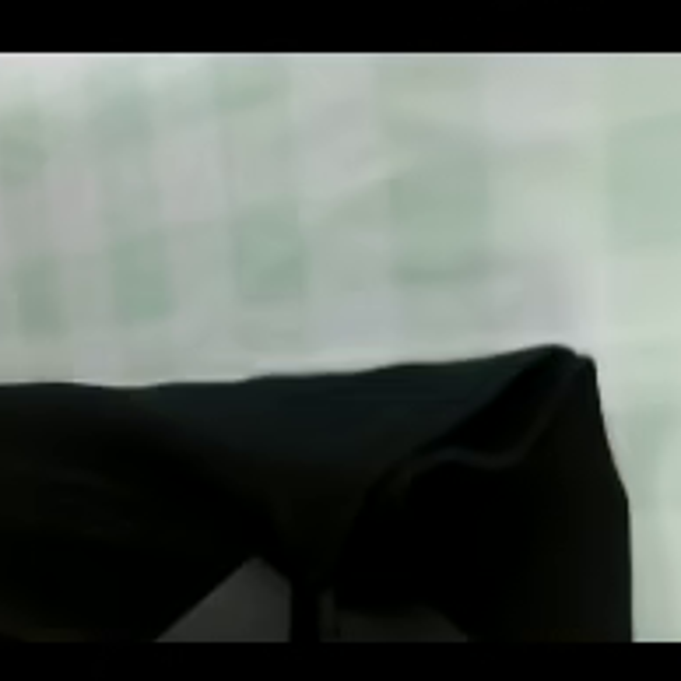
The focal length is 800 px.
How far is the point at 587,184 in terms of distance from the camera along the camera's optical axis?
0.868 feet

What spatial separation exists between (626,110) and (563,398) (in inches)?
3.61

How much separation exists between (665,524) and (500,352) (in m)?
0.08

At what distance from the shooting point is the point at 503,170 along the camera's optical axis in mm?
279

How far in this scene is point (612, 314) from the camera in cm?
26.3

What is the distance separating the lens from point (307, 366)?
0.33 metres

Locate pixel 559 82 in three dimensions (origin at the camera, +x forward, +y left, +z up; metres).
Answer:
(0.268, -0.070, 0.082)

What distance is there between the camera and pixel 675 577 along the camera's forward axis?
25.6cm

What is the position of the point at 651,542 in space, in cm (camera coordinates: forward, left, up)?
(26.1, -10.0, -6.5)

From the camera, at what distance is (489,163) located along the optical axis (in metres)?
0.28

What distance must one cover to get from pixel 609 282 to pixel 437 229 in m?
0.06

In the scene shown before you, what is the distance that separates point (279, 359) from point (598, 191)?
0.14 meters

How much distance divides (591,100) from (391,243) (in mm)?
83

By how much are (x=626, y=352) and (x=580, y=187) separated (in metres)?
0.06

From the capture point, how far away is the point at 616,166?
10.22 inches

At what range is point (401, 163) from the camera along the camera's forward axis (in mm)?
300

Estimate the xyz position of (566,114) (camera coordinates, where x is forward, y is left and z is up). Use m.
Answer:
(0.267, -0.072, 0.072)

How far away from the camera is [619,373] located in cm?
26.3
